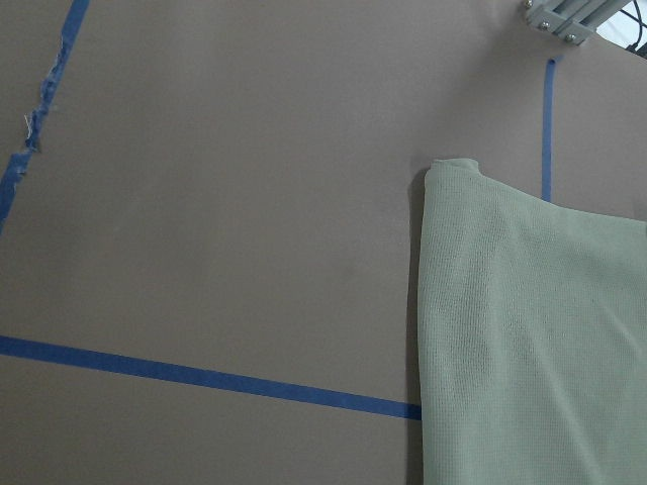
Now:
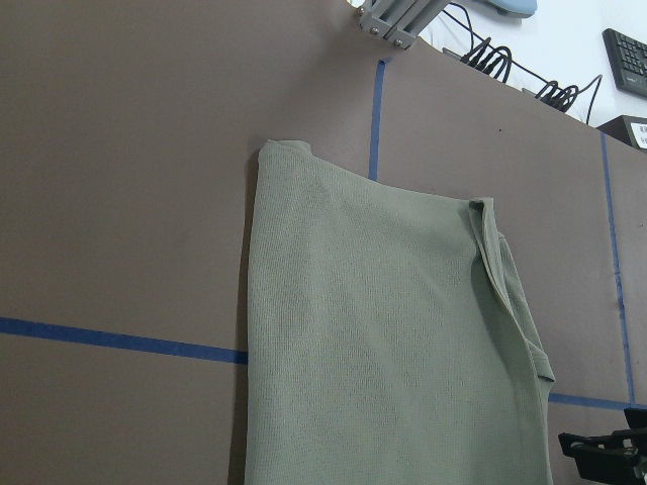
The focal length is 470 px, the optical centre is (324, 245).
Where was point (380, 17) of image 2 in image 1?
[554, 10]
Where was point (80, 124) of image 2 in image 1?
[243, 149]
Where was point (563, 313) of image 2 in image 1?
out of view
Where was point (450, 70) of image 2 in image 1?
[628, 66]
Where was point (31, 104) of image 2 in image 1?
[195, 129]
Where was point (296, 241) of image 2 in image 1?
[469, 277]
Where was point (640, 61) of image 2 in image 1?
out of view
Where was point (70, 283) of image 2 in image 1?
[239, 328]
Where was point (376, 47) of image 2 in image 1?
[544, 45]
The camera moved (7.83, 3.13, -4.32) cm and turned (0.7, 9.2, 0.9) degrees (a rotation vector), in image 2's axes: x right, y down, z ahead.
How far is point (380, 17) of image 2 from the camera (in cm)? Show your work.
Same point in image 1: (554, 10)
Lens distortion: small
Without the rotation = (554, 10) rotated by (-0.7, -9.2, -0.9) degrees = (462, 28)
Shift in x = 462 - 380 = 82 px
Pixels from centre = 462 - 324 = 138 px
Depth = (focal length * move right - pixels from centre * move ahead) / shift = (470 * 7.83 - 138 * (-4.32)) / 82 = (3680.1 - (-596.16)) / 82 = 4276.26 / 82 = 52.1 cm
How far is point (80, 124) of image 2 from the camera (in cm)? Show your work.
Same point in image 1: (243, 149)
Lens distortion: small
Without the rotation = (243, 149) rotated by (-0.7, -9.2, -0.9) degrees = (161, 153)
Shift in x = 161 - 80 = 81 px
Pixels from centre = 161 - 324 = -163 px
Depth = (focal length * move right - pixels from centre * move ahead) / shift = (470 * 7.83 - (-163) * (-4.32)) / 81 = (3680.1 - 704.16) / 81 = 2975.94 / 81 = 36.7 cm
